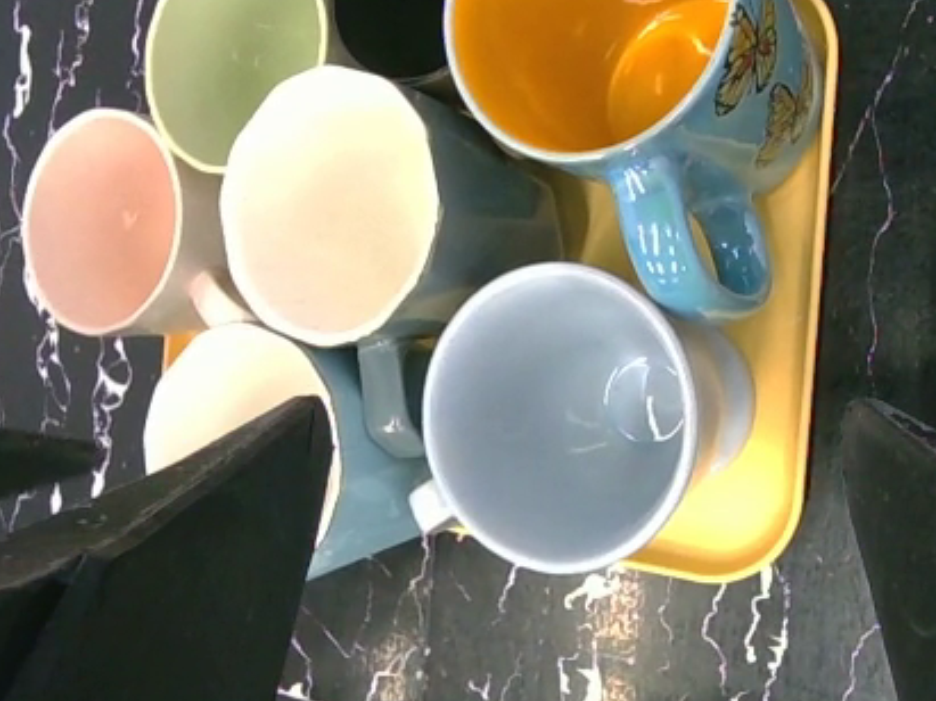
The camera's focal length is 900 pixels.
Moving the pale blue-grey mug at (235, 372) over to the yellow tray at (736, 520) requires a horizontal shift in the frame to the right.
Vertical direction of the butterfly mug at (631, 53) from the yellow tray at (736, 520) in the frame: up
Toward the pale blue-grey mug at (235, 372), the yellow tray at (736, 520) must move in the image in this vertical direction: up.
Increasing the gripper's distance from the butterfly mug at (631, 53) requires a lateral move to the left.
